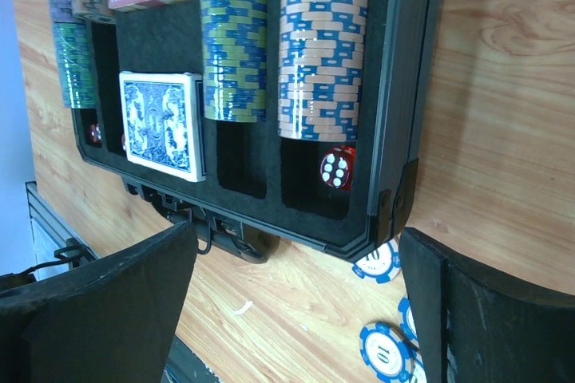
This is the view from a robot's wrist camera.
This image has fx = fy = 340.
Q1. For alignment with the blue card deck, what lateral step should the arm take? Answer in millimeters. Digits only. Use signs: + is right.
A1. -92

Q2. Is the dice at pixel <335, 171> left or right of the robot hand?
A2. right

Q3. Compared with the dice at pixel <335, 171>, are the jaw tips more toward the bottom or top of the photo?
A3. bottom

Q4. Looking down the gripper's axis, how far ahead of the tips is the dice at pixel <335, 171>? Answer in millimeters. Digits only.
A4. 31

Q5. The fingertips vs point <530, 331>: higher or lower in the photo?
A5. higher

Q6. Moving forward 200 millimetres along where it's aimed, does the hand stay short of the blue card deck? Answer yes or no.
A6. no

